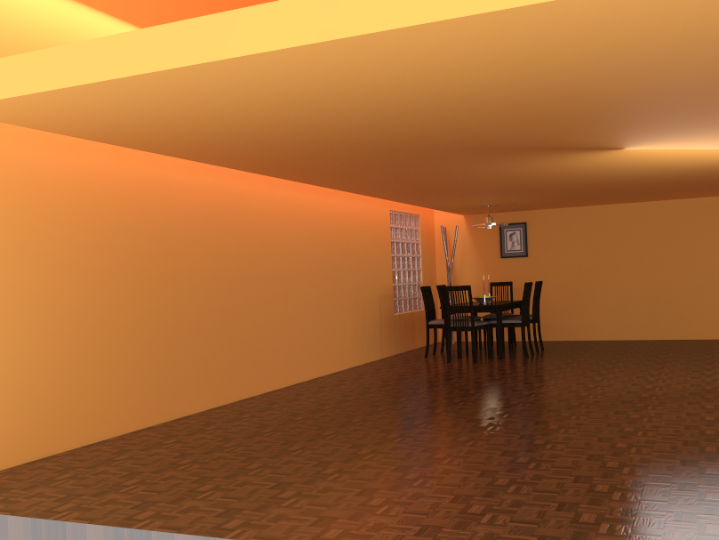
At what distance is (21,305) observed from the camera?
4.28 m

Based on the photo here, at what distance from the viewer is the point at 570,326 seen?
10148 millimetres

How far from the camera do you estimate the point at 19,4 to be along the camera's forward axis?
14.3 feet

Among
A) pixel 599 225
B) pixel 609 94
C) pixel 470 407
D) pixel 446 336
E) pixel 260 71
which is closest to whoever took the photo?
pixel 260 71

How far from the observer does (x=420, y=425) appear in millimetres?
4814

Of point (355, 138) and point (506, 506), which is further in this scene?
point (355, 138)

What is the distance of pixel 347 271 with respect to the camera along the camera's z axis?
322 inches

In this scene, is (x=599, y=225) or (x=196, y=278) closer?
(x=196, y=278)

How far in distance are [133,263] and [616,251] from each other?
6.71 meters

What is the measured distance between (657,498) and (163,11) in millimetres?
4454

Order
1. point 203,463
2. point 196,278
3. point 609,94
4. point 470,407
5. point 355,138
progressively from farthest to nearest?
point 196,278 > point 470,407 > point 355,138 > point 203,463 > point 609,94

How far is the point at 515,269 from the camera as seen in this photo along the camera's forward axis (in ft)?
34.2

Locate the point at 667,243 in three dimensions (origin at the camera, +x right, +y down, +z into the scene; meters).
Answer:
(3.79, -0.33, 9.67)

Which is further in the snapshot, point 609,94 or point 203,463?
point 203,463

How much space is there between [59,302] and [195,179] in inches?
63.9

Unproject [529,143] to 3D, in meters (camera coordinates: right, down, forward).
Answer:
(1.07, -0.79, 4.95)

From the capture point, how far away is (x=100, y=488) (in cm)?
363

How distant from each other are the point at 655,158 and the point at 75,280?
13.7 ft

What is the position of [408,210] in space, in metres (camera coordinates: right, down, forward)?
(0.62, -0.75, 9.94)

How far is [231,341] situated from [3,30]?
2781 millimetres

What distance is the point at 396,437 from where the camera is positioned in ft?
14.8

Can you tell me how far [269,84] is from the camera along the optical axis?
3.21 m

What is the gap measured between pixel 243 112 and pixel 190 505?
5.83 ft
